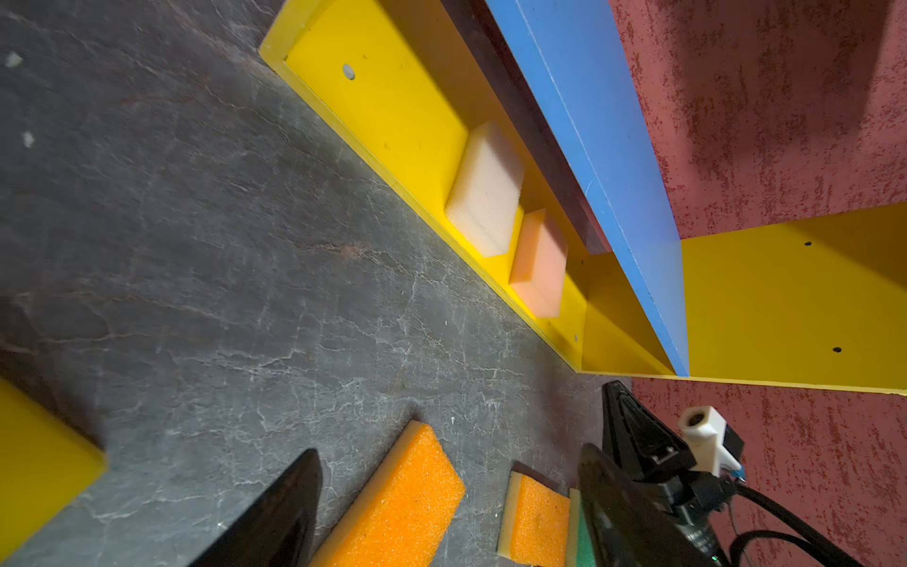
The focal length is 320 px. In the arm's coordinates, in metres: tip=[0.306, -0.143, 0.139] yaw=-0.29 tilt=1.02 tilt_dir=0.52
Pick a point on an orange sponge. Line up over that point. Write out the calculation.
Orange sponge: pixel (392, 506)
Spot straight below the gripper: (271, 412)
Error right in the image ≈ 0.071 m
Error up in the image ≈ -0.061 m
Image right, in the arm's axes = (cos(yaw), sin(yaw)) = (cos(-0.29), sin(-0.29)) = (0.958, -0.286)
Image up, in the arm's axes = (-sin(yaw), cos(yaw)) = (0.286, 0.958)
Move = error right × image right + error up × image up = 0.071 × (0.958, -0.286) + (-0.061) × (0.286, 0.958) = (0.051, -0.079) m
New position = tip + move = (0.306, -0.143) + (0.051, -0.079) = (0.357, -0.222) m
Distance to move = √(0.051² + (-0.079)²) = 0.094 m
Lined up before moving (within 0.02 m)? 0.094 ≥ 0.02, so no
